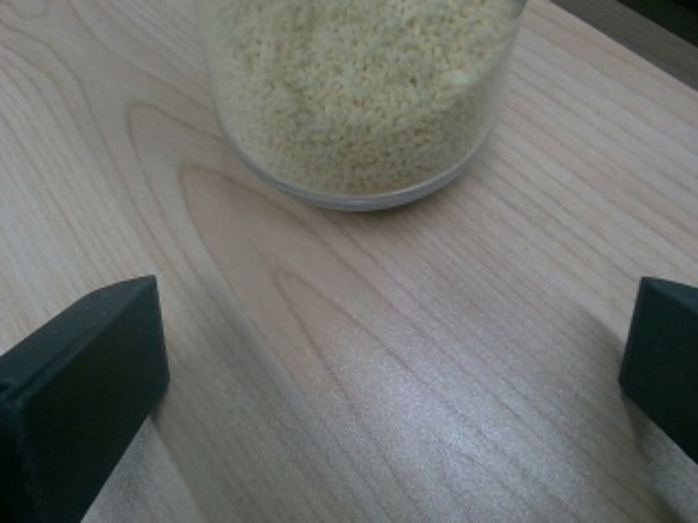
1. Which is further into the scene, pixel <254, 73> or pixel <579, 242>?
Looks like pixel <579, 242>.
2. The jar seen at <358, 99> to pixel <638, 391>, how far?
Looks like 7.9 cm.
